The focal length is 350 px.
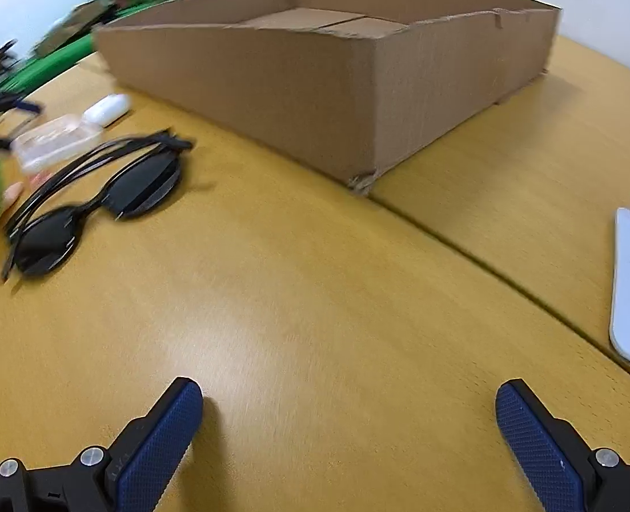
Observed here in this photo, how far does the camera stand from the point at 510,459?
3.36 inches

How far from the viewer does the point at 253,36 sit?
133 millimetres

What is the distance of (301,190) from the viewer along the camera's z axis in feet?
0.566

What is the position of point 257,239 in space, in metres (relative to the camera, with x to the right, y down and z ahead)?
(-0.025, -0.007, 0.154)

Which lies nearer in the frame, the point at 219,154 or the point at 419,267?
the point at 419,267

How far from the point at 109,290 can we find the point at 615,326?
222 millimetres

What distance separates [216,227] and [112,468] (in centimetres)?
11.8

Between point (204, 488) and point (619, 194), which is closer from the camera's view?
point (204, 488)

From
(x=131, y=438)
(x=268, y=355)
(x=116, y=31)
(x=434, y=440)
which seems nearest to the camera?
(x=131, y=438)

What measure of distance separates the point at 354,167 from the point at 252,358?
9.3 centimetres

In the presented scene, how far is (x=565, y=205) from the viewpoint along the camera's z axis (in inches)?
6.15

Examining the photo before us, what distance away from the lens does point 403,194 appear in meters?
0.166

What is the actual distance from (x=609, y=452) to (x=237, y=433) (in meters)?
0.110

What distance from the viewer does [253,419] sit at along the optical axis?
105 mm

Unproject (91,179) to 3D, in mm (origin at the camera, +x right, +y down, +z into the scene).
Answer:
(-158, -55, 207)

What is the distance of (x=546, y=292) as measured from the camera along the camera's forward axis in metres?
0.122

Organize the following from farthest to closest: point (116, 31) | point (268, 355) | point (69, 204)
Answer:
point (116, 31) > point (69, 204) > point (268, 355)

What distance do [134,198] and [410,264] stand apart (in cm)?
14.6

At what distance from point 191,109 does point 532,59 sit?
0.301m

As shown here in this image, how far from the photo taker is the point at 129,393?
11.3 centimetres

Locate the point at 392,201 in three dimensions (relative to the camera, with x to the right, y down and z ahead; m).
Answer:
(0.036, -0.026, 0.163)

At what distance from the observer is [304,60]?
126mm
